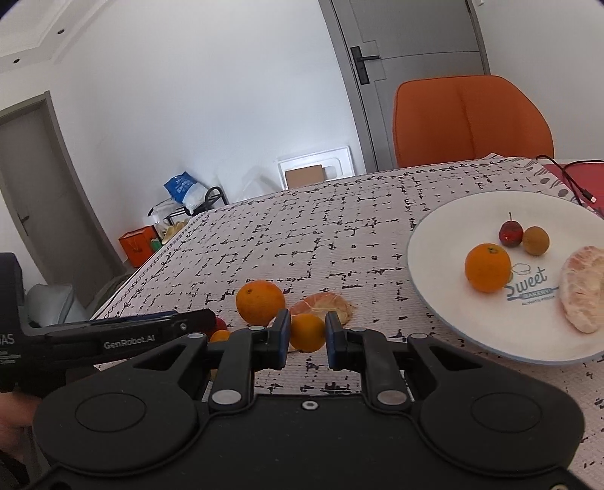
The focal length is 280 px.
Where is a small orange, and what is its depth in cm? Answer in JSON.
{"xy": [307, 333], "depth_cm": 12.3}
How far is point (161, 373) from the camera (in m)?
0.062
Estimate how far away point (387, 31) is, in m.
1.164
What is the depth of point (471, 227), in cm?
23.4
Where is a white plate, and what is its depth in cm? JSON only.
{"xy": [434, 241], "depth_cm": 22.3}
